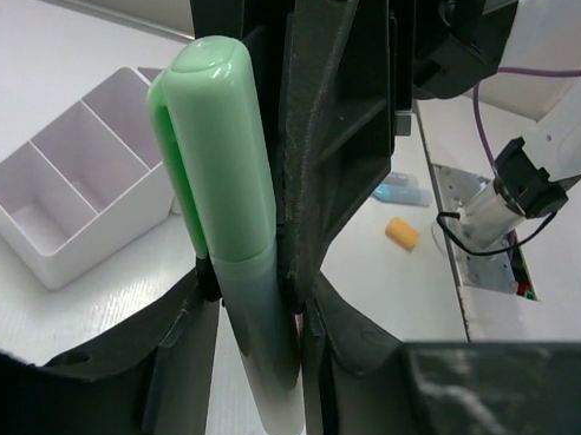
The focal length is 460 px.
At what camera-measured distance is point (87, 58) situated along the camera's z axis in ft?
1.888

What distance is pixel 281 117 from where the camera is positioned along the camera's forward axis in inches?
4.40

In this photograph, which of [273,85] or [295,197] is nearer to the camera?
[295,197]

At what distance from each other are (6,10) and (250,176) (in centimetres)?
64.8

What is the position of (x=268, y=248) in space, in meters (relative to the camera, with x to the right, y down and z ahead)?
(-0.005, 0.007, 0.102)

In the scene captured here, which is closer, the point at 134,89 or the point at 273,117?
the point at 273,117

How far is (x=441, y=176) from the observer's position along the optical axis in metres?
0.694

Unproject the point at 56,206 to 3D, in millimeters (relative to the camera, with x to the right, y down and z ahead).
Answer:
(-214, -10, 412)

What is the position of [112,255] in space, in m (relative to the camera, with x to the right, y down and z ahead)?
(-0.173, 0.037, 0.442)

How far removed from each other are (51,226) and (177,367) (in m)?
0.420

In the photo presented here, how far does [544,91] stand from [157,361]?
0.958 m

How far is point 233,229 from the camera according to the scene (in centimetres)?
9.6

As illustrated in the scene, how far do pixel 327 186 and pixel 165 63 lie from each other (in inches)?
22.20

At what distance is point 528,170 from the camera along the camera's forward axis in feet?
1.745

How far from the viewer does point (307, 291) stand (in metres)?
0.114

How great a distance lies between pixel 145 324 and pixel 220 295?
2.7 cm

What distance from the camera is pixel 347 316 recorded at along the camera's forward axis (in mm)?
96

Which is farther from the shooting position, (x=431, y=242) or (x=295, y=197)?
(x=431, y=242)

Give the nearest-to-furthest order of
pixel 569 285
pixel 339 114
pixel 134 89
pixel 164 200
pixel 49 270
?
1. pixel 339 114
2. pixel 49 270
3. pixel 134 89
4. pixel 164 200
5. pixel 569 285

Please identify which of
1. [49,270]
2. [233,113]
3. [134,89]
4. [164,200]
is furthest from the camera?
[164,200]

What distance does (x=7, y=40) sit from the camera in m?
0.543

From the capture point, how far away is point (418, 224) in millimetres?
624

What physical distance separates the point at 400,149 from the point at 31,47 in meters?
0.515
